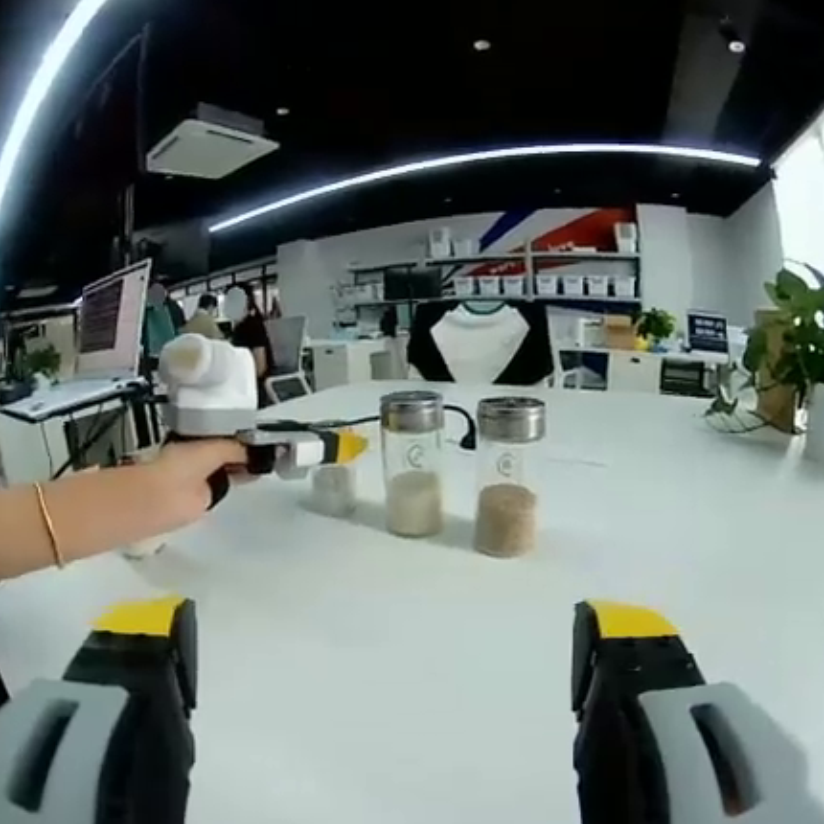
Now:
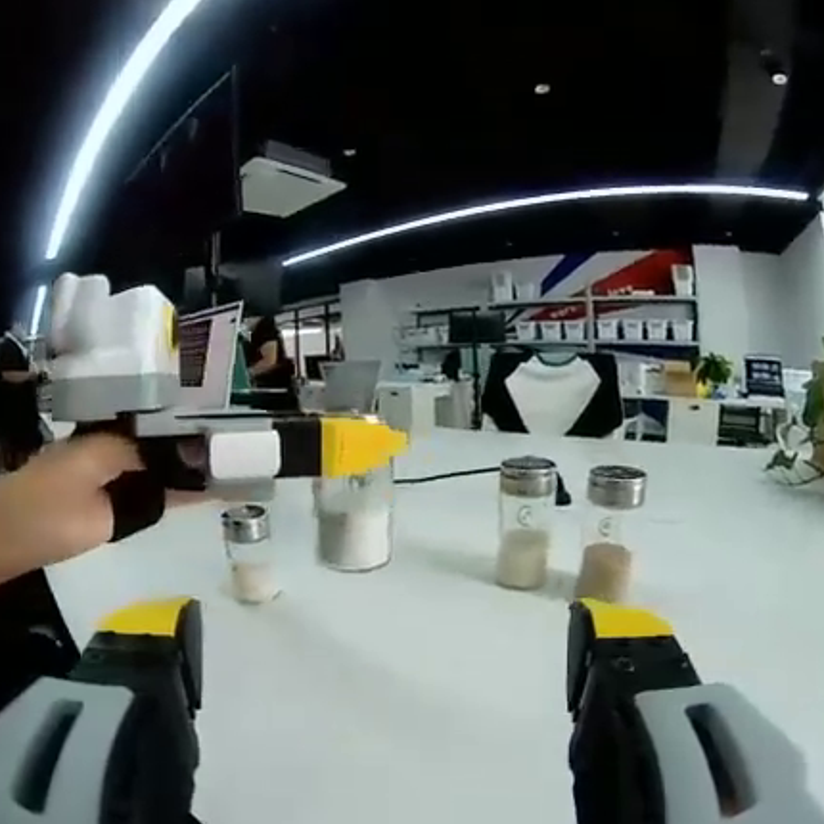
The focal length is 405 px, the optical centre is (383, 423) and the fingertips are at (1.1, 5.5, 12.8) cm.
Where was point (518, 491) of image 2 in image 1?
[399, 426]
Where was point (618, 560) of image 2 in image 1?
[519, 503]
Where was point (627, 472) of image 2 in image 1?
[521, 400]
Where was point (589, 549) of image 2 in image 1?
[486, 490]
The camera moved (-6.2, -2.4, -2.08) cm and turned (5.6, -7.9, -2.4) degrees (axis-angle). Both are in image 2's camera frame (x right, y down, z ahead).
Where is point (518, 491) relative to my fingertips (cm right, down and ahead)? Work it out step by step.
Same point in image 1: (399, 426)
Lens distortion: too large to triangulate
Estimated depth ≈ 34.3 cm
Right of the camera ≈ 12.0 cm
Down from the camera ≈ 6.0 cm
Offset = (right, down, depth) − fingertips = (12.0, 6.0, 34.3) − (1.1, 5.5, 12.8) = (10.9, 0.5, 21.5) cm
Would the fingertips close on that exact spot? no
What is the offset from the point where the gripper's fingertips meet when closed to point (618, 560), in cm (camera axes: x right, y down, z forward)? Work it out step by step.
Same point in image 1: (519, 503)
Lens distortion: too large to triangulate
Estimated depth ≈ 29.3 cm
Right of the camera ≈ 20.2 cm
Down from the camera ≈ 11.8 cm
Offset = (right, down, depth) − fingertips = (20.2, 11.8, 29.3) − (1.1, 5.5, 12.8) = (19.1, 6.3, 16.5) cm
Would the fingertips close on that exact spot? no
